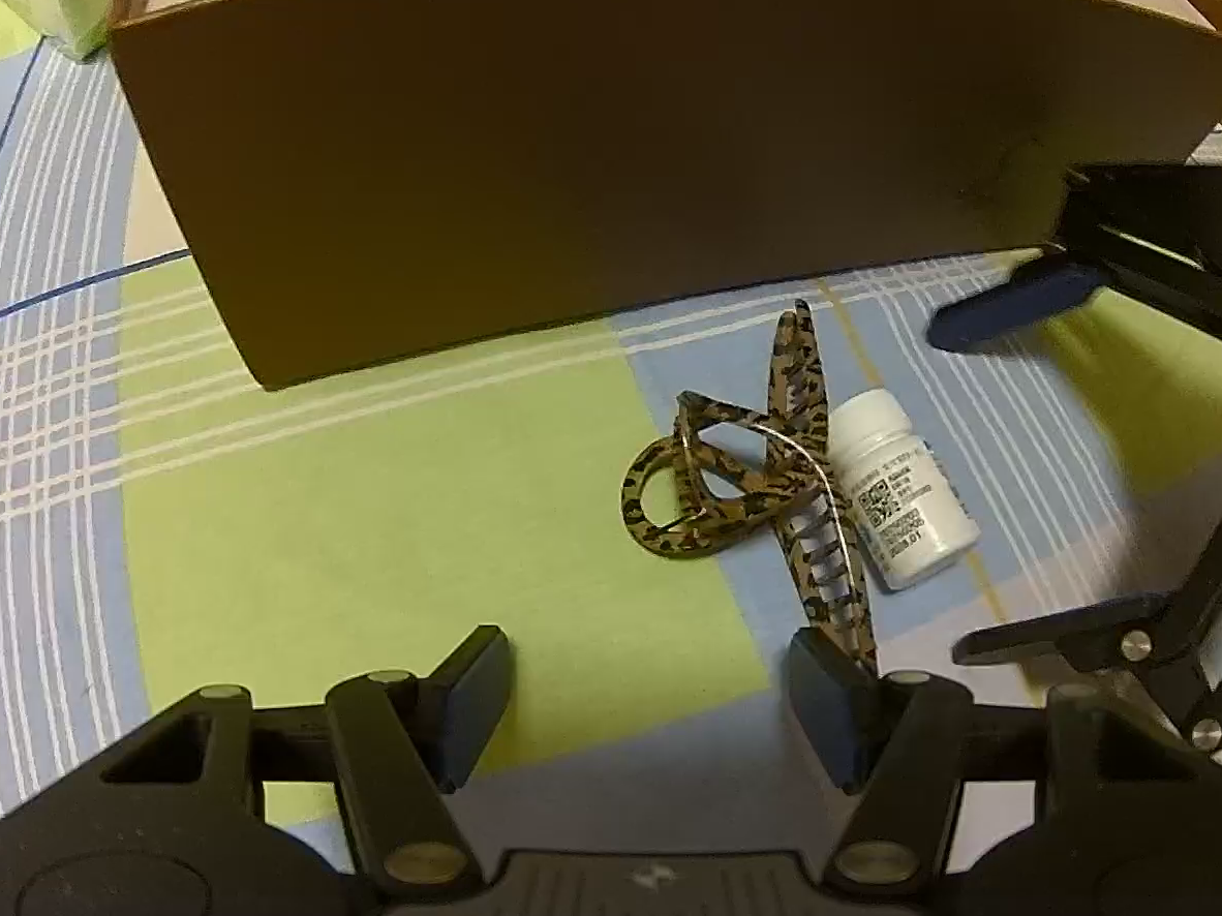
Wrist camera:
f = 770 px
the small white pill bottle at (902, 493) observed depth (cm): 17.9
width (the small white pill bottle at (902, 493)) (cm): 2.6
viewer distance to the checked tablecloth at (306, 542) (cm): 17.5
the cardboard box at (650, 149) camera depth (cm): 16.0
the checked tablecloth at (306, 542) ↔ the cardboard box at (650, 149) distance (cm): 12.3
